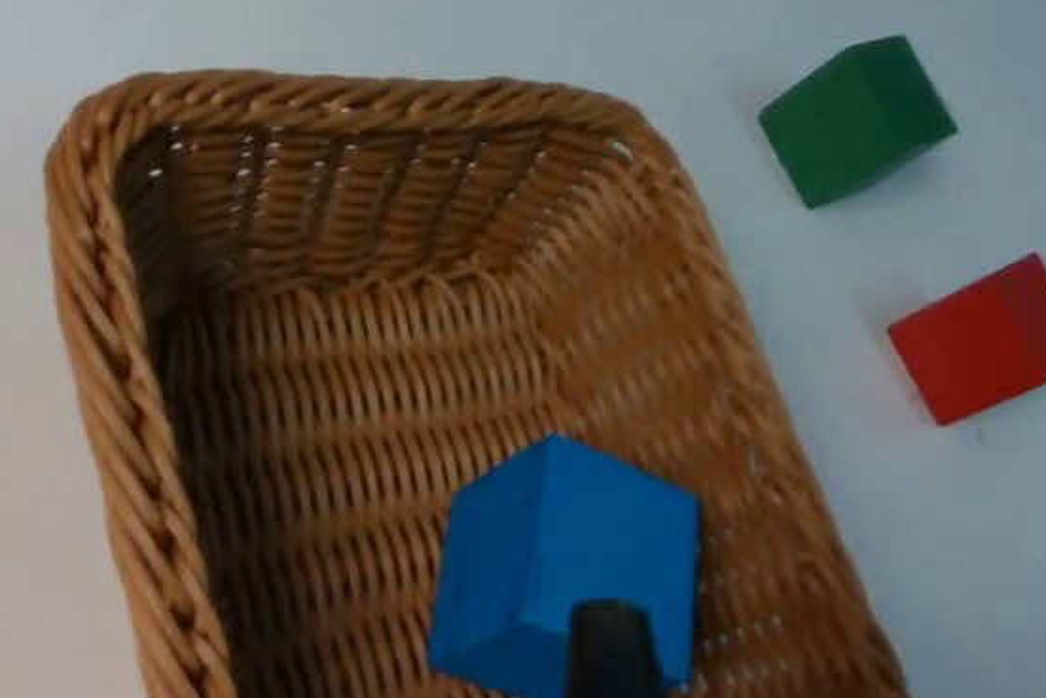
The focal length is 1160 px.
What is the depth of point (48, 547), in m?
0.286
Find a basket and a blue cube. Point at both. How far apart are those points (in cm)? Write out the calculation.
Basket: pixel (112, 346), depth ≈ 24.4 cm
Blue cube: pixel (563, 569), depth ≈ 29.1 cm
Difference in the image plane ≈ 11.4 cm
Depth difference = 29.1 - 24.4 = 4.7 cm
Total distance = √(difference in the image plane² + depth difference²) = √(11.4² + 4.7²) = 12.3 cm
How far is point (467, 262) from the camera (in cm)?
38.7
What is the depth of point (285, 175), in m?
0.306
